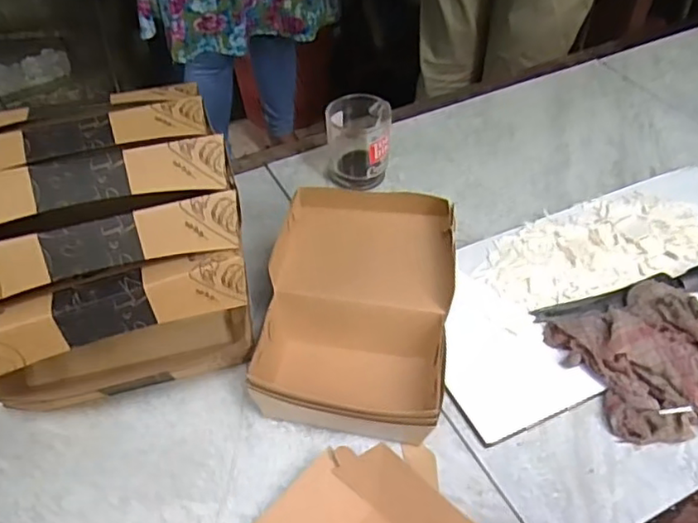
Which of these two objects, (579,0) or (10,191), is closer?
(10,191)

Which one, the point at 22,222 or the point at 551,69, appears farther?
the point at 551,69

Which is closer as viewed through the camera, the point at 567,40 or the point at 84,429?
the point at 84,429

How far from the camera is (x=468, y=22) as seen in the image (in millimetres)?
1039

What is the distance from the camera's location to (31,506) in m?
0.438

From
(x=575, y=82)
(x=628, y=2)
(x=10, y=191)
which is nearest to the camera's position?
(x=10, y=191)

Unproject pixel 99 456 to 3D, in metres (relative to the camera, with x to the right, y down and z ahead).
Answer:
(-0.193, 0.151, 0.467)

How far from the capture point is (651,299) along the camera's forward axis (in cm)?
52.5

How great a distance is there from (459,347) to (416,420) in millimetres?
106

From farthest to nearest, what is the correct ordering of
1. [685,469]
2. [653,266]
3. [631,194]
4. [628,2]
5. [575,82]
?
[628,2], [575,82], [631,194], [653,266], [685,469]

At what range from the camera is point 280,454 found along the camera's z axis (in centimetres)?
46.8

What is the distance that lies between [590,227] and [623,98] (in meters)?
0.278

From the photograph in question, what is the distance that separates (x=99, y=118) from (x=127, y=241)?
9.6 cm

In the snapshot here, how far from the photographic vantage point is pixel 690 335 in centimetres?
48.8

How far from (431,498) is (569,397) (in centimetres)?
16.5

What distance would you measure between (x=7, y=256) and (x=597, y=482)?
422 millimetres

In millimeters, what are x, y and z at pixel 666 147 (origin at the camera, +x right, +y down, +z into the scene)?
(367, -132, 731)

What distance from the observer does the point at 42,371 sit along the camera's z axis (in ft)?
1.509

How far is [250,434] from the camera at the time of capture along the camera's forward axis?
480mm

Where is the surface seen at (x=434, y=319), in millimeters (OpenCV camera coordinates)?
(66, 45, 486)

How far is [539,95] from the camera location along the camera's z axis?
2.631ft

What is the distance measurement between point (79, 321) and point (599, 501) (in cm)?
37.2

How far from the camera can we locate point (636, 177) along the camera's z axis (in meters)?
0.690
